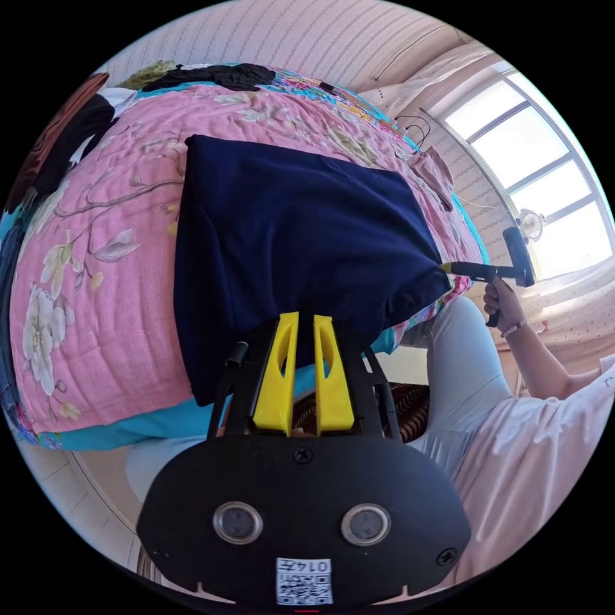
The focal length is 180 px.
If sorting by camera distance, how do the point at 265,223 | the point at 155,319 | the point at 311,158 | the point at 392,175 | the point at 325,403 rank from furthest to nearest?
the point at 392,175 → the point at 311,158 → the point at 265,223 → the point at 155,319 → the point at 325,403

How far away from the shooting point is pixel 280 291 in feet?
0.545

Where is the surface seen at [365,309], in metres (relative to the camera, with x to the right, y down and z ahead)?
(0.063, -0.005, 0.197)

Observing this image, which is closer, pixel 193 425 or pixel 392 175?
pixel 193 425

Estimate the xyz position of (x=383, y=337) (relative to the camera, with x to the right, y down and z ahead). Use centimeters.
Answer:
(11.6, 3.7, 26.7)

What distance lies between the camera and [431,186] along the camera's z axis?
1.563 ft

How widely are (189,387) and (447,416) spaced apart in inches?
14.61

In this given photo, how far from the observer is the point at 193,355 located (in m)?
0.126

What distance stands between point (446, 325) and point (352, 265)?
0.345m

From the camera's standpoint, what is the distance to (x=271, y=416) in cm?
6.2

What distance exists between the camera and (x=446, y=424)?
8.28 inches

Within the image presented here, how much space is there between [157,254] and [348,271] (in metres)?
0.197

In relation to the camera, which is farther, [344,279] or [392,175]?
[392,175]

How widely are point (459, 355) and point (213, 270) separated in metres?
0.444

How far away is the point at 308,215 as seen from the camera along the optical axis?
0.184 meters

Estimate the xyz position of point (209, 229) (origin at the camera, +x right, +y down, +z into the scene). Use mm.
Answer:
(-89, -76, 137)

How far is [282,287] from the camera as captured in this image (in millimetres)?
167

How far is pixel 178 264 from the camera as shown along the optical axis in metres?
0.129

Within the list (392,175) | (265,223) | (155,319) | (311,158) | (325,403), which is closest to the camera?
(325,403)

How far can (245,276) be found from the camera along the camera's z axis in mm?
150

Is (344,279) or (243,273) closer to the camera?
(243,273)

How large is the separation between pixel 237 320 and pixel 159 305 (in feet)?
0.238

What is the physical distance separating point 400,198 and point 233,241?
0.321m
